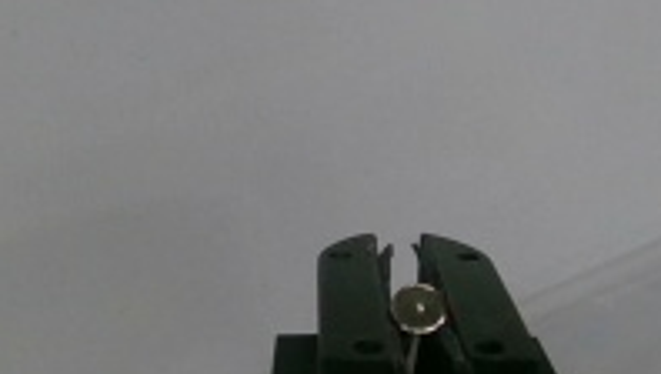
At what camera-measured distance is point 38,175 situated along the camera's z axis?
150mm

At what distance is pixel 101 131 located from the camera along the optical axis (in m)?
0.155

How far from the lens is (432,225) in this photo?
0.155 metres

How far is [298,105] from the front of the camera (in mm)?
163

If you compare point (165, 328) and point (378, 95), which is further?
point (378, 95)

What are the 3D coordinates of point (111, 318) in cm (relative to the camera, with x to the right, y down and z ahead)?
(-4.3, 2.6, 14.0)

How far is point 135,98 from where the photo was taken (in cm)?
15.9

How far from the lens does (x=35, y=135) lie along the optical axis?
0.154 metres

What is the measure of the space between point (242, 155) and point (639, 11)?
0.104 metres

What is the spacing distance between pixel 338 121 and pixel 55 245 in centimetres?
6.5

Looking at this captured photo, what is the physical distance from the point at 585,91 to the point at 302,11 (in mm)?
68

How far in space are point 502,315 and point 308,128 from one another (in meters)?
0.084

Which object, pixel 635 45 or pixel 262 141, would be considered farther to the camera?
pixel 635 45

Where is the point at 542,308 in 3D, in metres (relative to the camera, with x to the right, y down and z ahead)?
(0.044, 0.026, 0.150)

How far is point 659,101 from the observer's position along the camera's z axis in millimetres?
173

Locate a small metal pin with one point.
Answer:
[418, 305]

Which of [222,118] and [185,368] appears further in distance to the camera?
[222,118]

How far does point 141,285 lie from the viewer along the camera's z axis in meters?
0.143
